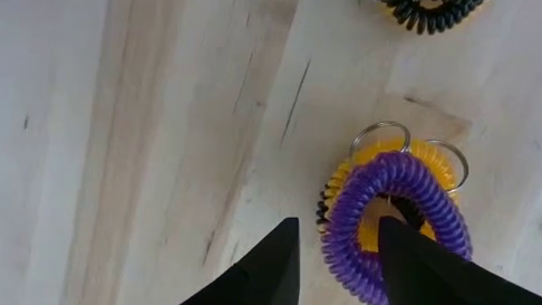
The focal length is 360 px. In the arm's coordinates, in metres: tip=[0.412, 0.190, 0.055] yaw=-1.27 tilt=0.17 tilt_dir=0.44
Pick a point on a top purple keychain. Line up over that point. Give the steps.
Top purple keychain: at (342, 224)
Where the gripper would land: (344, 225)
Error right in the image: about -0.001 m
Error up in the image: about 0.000 m
Image right, in the arm's axes = (cos(yaw), sin(yaw)) = (cos(-1.27), sin(-1.27)) = (0.296, -0.955)
Image up, in the arm's axes = (-sin(yaw), cos(yaw)) = (0.955, 0.296)
Move = error right * image right + error up * image up = -0.001 * (0.296, -0.955) + 0.000 * (0.955, 0.296) = (0.000, 0.001) m
Target = tip + move = (0.412, 0.190) + (0.000, 0.001) = (0.412, 0.191) m
Length of the move = sqrt(0.000^2 + 0.001^2) = 0.001 m
Lined up to begin with (within 0.02 m)? 0.001 < 0.02, so yes
